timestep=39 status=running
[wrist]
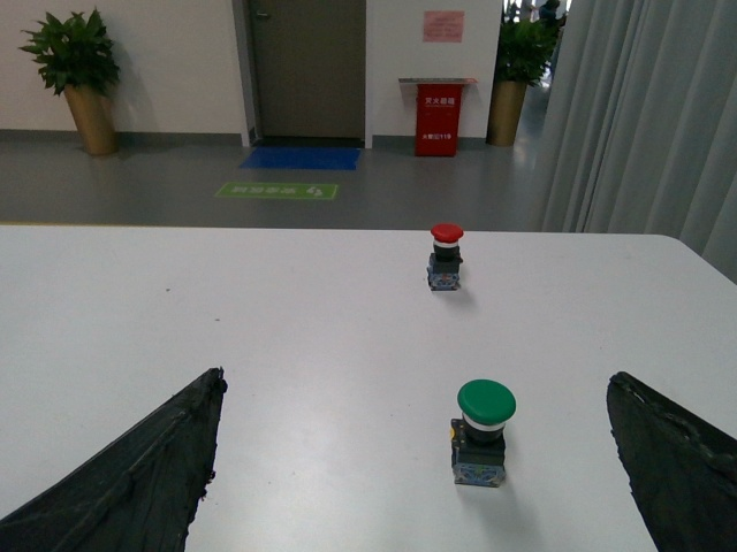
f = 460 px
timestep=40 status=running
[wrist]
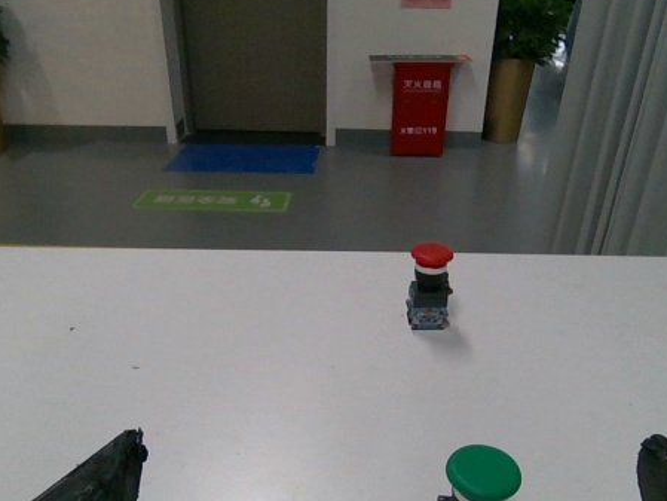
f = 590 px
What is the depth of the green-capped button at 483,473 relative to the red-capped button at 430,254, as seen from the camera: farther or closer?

closer

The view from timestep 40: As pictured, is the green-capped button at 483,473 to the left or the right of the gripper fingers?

right

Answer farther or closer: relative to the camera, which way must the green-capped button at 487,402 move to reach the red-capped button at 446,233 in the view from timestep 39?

farther

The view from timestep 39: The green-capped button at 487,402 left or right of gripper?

right

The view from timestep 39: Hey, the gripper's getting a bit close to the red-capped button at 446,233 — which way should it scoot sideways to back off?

left

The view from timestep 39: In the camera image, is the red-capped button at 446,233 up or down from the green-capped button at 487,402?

up

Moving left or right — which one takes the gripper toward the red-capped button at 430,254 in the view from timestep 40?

right

